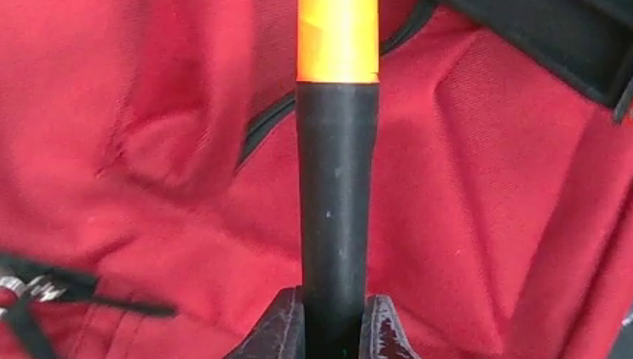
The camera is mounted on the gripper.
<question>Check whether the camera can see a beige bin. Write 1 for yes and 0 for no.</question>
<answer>0</answer>
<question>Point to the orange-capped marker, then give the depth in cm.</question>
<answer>(x=338, y=197), 12.0 cm</answer>
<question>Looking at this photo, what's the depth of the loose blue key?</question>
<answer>This image doesn't seem to have a loose blue key in it.</answer>
